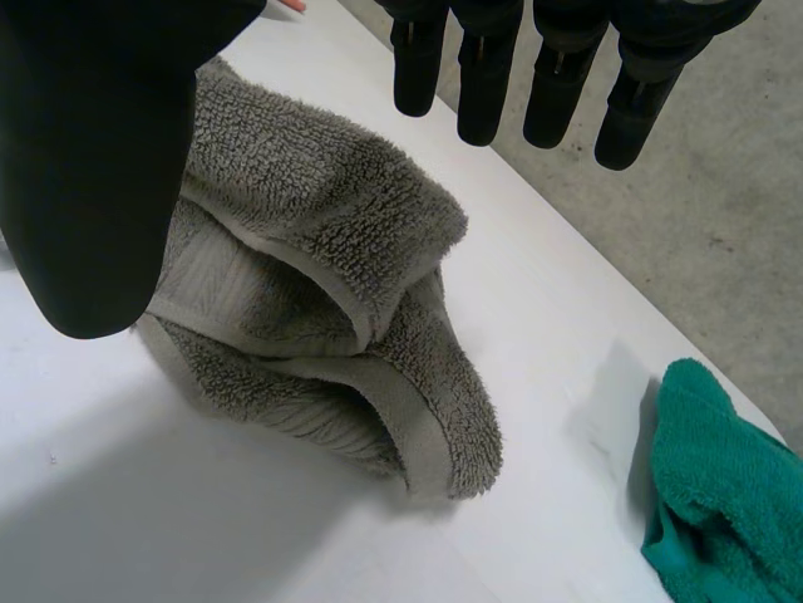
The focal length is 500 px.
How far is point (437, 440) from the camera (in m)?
0.180
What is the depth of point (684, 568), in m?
0.269
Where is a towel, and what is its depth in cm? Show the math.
Position in the image: (296, 317)
Opposite edges: (285, 432), (396, 148)
Span in pixels = √((396 − 285)² + (432 − 148)²) = 305 px
Actual span ≈ 11.7 cm
Distance = focal length × actual span / span in pixels = 500 × 11.7 / 305 = 19.2 cm
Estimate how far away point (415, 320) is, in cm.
20.1
